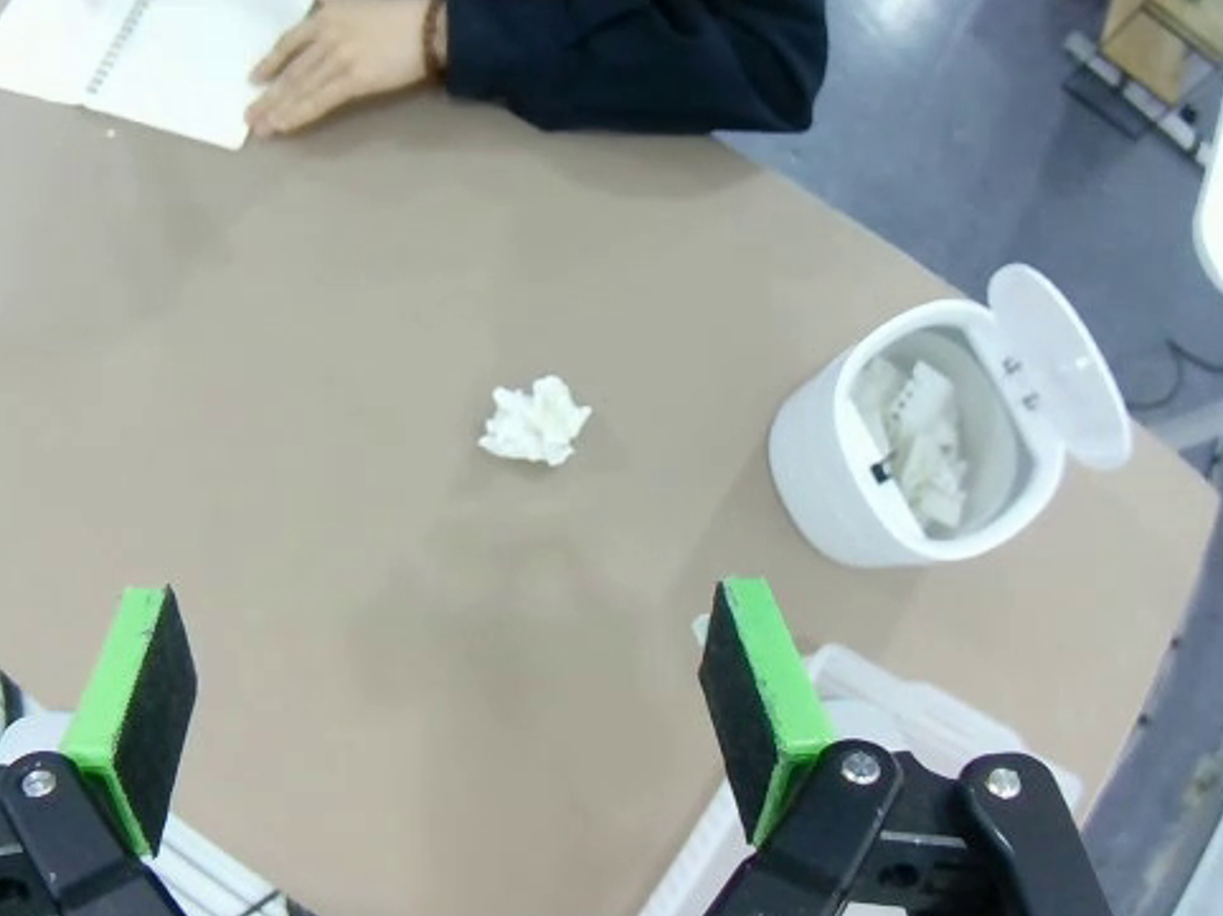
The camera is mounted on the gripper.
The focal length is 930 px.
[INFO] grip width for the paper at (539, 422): 5.6 cm
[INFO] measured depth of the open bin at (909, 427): 53.0 cm
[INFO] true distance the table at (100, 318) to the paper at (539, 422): 31.8 cm
